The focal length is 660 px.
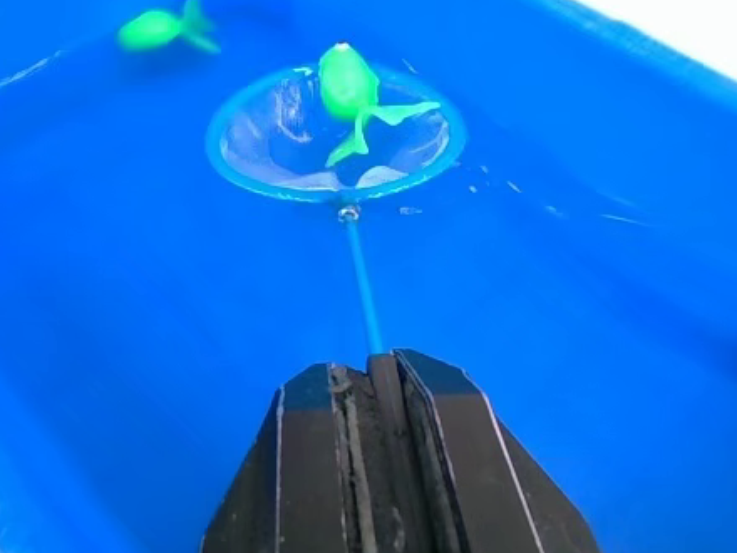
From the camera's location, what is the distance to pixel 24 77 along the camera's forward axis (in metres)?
0.243

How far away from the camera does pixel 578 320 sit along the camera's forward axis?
0.191 meters

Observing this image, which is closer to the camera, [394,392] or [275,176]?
[394,392]

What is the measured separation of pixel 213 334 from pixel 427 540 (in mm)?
131

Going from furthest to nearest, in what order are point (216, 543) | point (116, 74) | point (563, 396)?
point (116, 74), point (563, 396), point (216, 543)

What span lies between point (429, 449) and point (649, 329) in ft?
0.464

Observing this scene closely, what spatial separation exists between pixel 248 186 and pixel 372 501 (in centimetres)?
14.4

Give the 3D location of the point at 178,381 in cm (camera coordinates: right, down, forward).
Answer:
(-5.2, 2.8, 17.4)

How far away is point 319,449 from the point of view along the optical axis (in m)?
0.065

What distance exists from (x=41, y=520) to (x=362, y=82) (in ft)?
0.491

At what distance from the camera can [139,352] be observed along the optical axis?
180mm

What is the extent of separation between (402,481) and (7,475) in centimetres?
7.8

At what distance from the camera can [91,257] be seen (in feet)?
0.655

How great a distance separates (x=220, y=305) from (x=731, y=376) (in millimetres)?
142

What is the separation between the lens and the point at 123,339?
0.182m

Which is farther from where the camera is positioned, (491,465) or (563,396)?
(563,396)

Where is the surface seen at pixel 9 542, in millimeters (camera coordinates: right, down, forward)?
(-57, 42, 98)

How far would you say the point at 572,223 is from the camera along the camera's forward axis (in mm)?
207

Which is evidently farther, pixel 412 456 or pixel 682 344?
pixel 682 344

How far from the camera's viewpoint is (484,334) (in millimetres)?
187

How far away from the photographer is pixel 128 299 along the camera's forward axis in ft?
0.624

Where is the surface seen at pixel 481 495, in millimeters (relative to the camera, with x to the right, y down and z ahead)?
(11, 21, 61)

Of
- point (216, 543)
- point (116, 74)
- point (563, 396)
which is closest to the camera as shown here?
point (216, 543)
